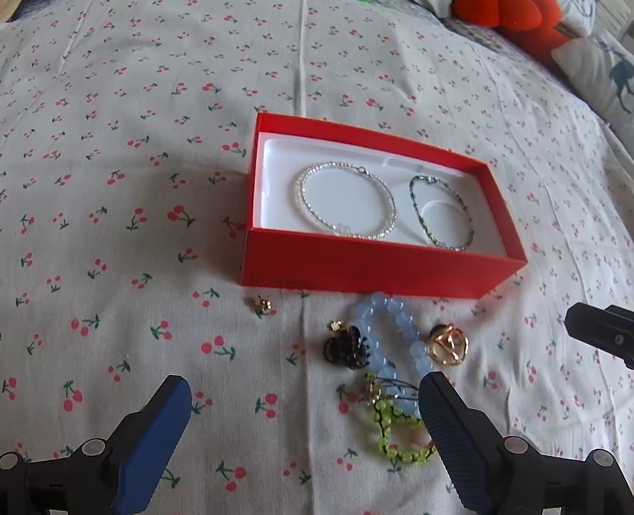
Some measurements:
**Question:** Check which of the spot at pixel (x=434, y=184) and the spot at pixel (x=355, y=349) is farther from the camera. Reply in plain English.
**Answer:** It would be the spot at pixel (x=434, y=184).

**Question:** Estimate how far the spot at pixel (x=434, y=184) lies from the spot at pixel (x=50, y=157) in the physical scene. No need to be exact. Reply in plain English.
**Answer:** 31 cm or so.

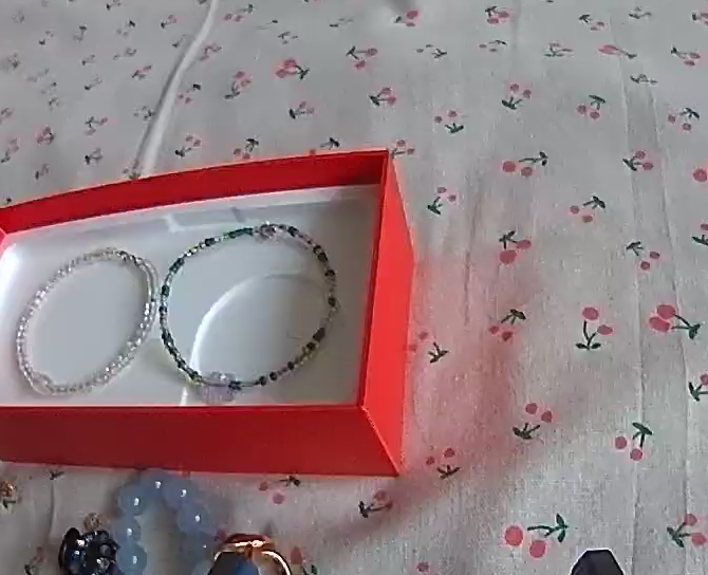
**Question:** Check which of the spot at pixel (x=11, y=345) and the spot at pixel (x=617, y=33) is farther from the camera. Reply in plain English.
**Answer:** It would be the spot at pixel (x=617, y=33).

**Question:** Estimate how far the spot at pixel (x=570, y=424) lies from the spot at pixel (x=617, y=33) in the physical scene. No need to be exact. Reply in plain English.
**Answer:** 21 cm or so.

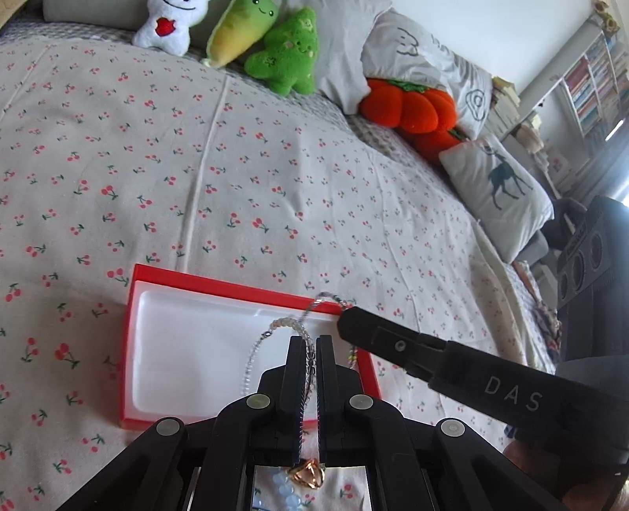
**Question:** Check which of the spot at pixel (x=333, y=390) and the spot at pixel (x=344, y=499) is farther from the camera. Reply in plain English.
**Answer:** It would be the spot at pixel (x=344, y=499).

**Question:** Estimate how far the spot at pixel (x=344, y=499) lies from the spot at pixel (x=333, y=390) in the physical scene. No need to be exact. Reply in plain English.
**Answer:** 19 cm or so.

